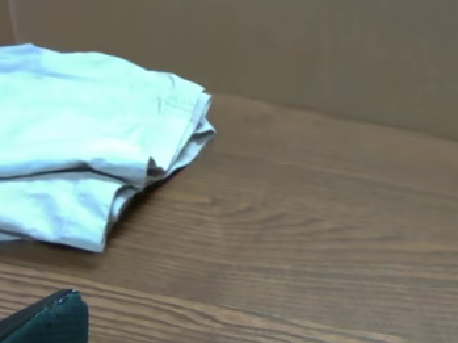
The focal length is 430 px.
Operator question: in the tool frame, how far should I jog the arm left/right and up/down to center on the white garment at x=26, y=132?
22.6 cm to the left, 6.2 cm down.
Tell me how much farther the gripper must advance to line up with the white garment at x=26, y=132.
~26.4 cm.
